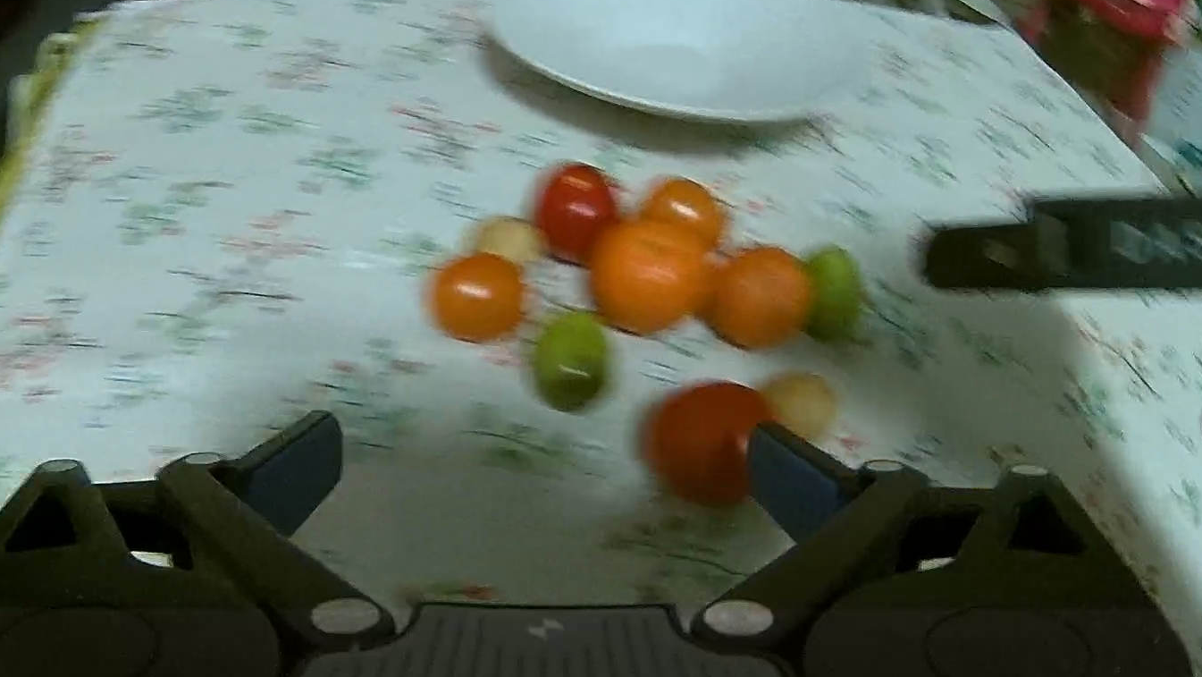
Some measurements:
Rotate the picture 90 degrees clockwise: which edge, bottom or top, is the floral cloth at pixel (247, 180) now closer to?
Top

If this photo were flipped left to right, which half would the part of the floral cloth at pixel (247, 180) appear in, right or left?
Right

